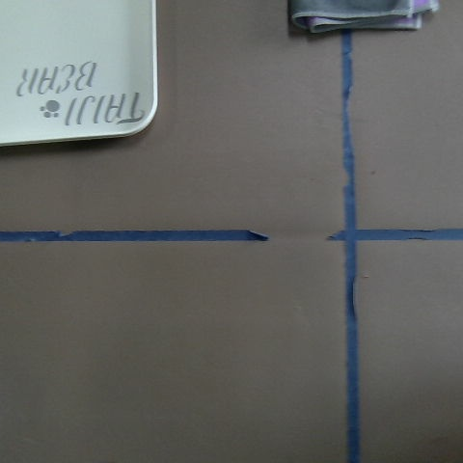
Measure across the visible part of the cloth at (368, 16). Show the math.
Real size ≈ 12.6 cm
Endpoints: (290, 16), (422, 16)
Size in pixels = 422 - 290 = 132 px
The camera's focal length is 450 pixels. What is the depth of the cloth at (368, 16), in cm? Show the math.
Depth = focal length * real size / size in pixels = 450 * 12.6 / 132 = 43.0 cm
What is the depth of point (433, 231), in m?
0.40
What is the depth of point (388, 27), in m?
0.43
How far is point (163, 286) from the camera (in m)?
0.41
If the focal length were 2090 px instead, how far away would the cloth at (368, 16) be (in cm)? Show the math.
Depth = focal length * real size / size in pixels = 2090 * 12.6 / 132 = 199.5 cm
